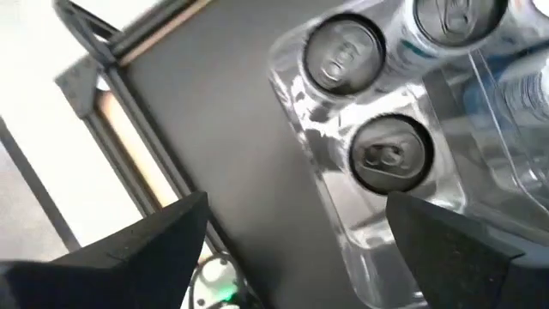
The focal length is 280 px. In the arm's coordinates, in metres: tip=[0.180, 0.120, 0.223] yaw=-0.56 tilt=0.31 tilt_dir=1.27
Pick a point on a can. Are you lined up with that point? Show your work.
Can: at (344, 51)
Where the gripper would land: (301, 162)
Error right in the image ~ 0.027 m
Error up in the image ~ 0.083 m
Image right, in the arm's axes = (cos(yaw), sin(yaw)) = (cos(-0.56), sin(-0.56)) = (0.847, -0.531)
Image up, in the arm's axes = (-sin(yaw), cos(yaw)) = (0.531, 0.847)
Move = error right * image right + error up * image up = 0.027 * (0.847, -0.531) + 0.083 * (0.531, 0.847) = (0.067, 0.056) m
Target = tip + move = (0.180, 0.120) + (0.067, 0.056) = (0.247, 0.176) m
Distance to move = sqrt(0.067**2 + 0.056**2) = 0.087 m
Lined up (within 0.02 m)? 0.087 >= 0.02, so no
